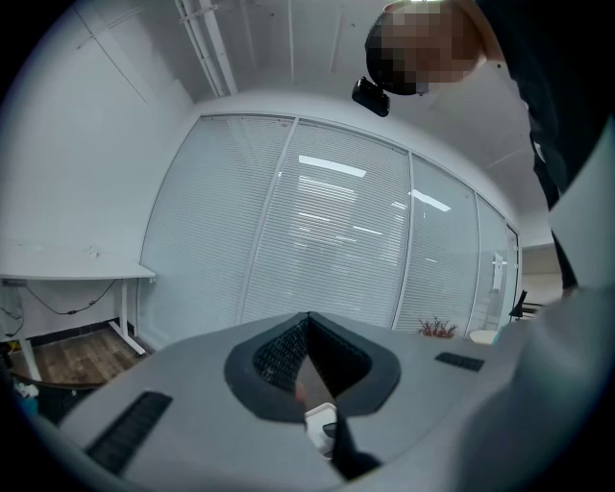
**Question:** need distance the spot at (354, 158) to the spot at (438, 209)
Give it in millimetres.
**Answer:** 877 millimeters

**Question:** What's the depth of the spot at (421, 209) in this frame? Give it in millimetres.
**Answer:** 995 millimeters

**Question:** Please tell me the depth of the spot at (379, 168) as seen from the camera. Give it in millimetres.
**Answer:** 1017 millimeters

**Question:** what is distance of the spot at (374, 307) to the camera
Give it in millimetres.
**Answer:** 898 millimeters

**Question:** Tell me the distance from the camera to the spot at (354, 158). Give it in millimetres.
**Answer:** 1016 millimeters

